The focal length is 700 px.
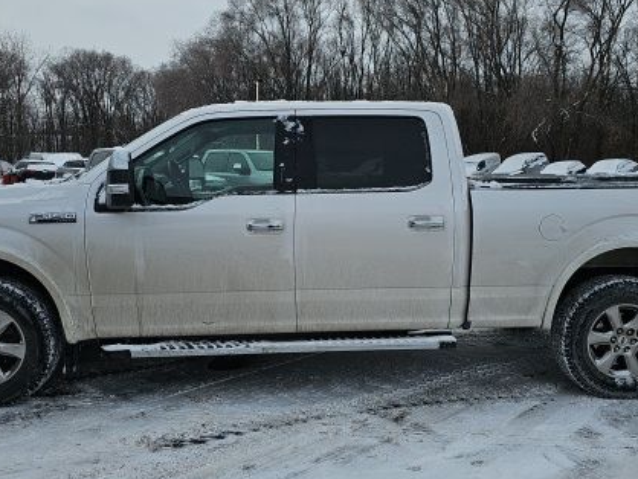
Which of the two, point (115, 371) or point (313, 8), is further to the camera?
point (313, 8)

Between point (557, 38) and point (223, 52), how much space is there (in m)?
33.7

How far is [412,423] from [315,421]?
624 mm

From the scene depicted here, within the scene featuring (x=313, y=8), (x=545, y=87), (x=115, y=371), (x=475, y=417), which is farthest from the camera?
(x=313, y=8)

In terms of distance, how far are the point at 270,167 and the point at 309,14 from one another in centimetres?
6714

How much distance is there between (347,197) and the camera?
15.4 feet

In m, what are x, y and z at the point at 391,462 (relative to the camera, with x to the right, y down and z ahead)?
(0.41, 1.25, 3.97)

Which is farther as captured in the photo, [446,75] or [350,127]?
[446,75]

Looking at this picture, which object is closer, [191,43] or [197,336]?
[197,336]

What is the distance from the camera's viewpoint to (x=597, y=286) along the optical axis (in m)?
4.90

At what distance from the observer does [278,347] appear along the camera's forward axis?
183 inches

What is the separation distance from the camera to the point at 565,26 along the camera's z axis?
50273mm

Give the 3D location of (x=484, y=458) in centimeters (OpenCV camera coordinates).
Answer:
(94, 124, 402)

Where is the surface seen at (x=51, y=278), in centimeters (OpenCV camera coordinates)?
(-176, 25, 466)

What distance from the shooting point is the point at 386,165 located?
15.8 feet

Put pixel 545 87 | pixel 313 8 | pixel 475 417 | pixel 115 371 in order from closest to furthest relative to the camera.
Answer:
1. pixel 475 417
2. pixel 115 371
3. pixel 545 87
4. pixel 313 8

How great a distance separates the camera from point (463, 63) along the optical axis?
2219 inches

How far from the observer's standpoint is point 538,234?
15.8ft

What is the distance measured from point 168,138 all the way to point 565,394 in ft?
10.9

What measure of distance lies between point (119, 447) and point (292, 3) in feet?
227

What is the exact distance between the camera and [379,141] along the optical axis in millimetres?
4838

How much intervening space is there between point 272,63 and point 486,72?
23257 millimetres

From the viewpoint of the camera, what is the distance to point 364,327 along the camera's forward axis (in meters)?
4.85
